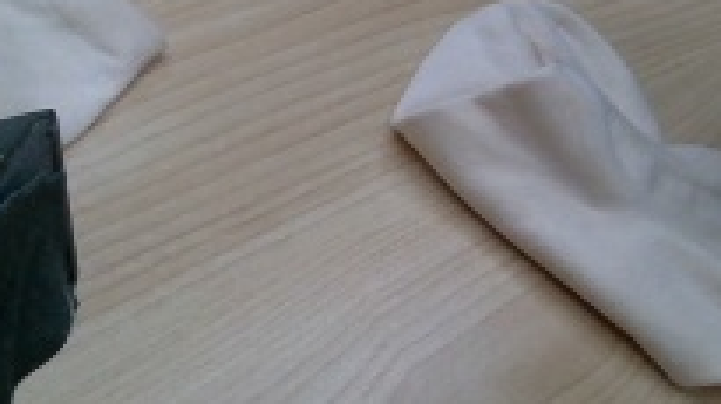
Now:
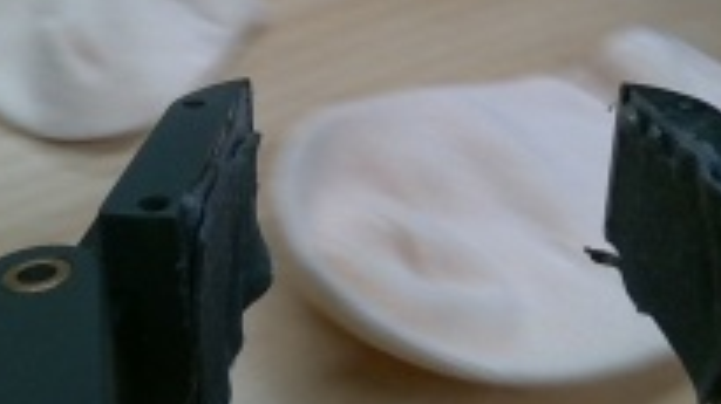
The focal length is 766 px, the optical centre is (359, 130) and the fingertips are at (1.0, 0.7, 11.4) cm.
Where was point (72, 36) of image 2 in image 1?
out of view
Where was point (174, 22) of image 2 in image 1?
[71, 56]
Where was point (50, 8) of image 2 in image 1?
out of view
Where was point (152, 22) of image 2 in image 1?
[49, 57]
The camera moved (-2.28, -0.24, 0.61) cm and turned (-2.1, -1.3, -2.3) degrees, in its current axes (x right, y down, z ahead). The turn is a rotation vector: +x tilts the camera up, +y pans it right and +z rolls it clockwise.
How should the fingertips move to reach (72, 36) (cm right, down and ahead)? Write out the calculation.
Same point in image 1: out of view, so can't triangulate
Depth by eye ≈ 17.3 cm
Right of the camera = (x - centre x) * depth / focal length = (72 - 359) * 17.3 / 766 = -6.5 cm
Down from the camera = (y - centre y) * depth / focal length = (36 - 130) * 17.3 / 766 = -2.1 cm
Offset = (right, down, depth) - fingertips = (-6.5, -2.1, 17.3) - (1.0, 0.7, 11.4) = (-7.5, -2.8, 5.9) cm
Between the fingers? no
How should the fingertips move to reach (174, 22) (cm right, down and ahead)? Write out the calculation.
Same point in image 1: (71, 56)
Lens distortion: small
With the camera's turn undone = (71, 56) rotated by (2.1, 1.3, 2.3) degrees = (93, 17)
Shift in x = 93 - 174 = -81 px
Pixels from centre = 93 - 359 = -266 px
Depth = (focal length * move right - pixels from centre * move ahead) / shift = (766 * (-2.28) - (-266) * 0.61) / (-81) = (-1746.48 - (-162.26)) / (-81) = -1584.22 / (-81) = 19.6 cm
Right of the camera = (x - centre x) * depth / focal length = (174 - 359) * 19.6 / 766 = -4.7 cm
Down from the camera = (y - centre y) * depth / focal length = (22 - 130) * 19.6 / 766 = -2.8 cm
Offset = (right, down, depth) - fingertips = (-4.7, -2.8, 19.6) - (1.0, 0.7, 11.4) = (-5.7, -3.5, 8.2) cm
Between the fingers? no
